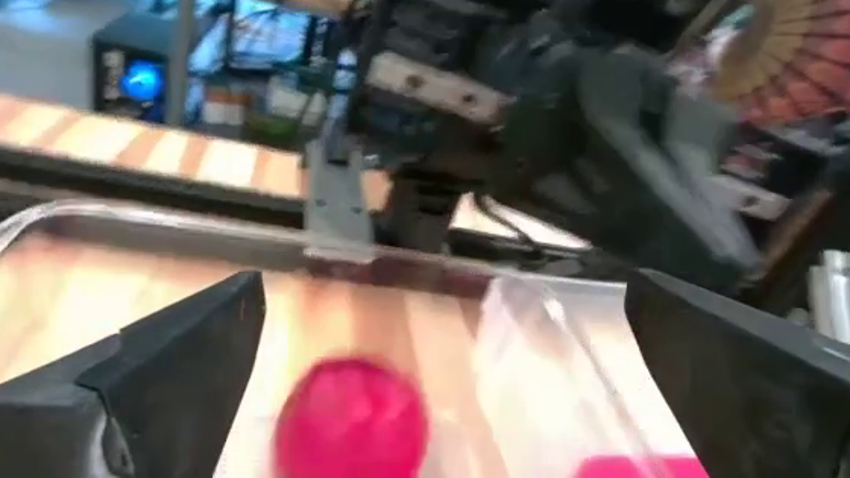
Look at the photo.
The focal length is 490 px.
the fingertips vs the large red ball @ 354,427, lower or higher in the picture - higher
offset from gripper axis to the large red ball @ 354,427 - left 2.9 centimeters, then down 9.7 centimeters
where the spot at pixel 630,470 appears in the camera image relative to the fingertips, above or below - below
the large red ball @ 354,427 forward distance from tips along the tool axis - 6.2 centimeters
